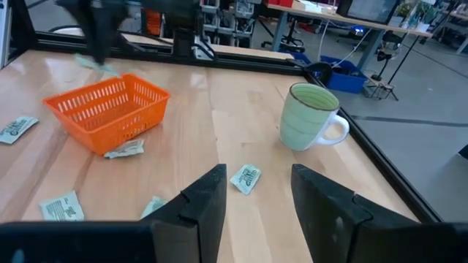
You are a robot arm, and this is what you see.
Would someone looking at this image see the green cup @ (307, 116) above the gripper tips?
Yes

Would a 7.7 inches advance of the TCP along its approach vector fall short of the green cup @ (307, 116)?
Yes

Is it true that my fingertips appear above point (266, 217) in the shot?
Yes

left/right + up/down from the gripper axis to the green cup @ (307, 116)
4.1 inches to the right and 2.1 inches down

